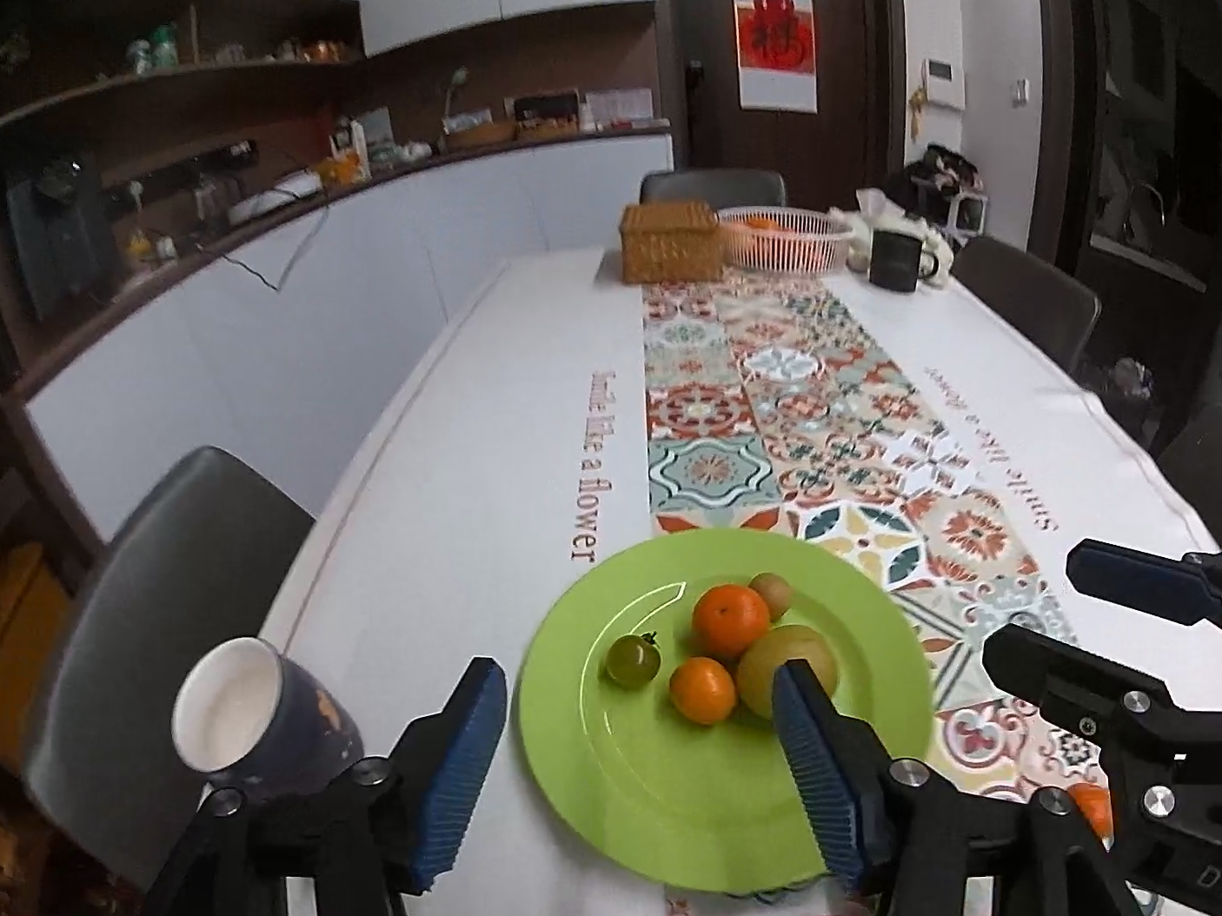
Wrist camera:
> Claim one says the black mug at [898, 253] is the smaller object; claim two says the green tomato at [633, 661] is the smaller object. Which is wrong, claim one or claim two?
claim one
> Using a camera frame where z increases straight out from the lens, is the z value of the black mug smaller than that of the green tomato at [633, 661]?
no
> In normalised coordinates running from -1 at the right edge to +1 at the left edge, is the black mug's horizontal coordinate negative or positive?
negative
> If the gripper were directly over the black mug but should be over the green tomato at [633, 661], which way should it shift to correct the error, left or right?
left
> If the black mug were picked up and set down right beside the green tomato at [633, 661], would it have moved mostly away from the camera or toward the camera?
toward the camera
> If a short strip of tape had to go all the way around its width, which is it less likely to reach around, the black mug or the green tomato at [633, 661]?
the black mug
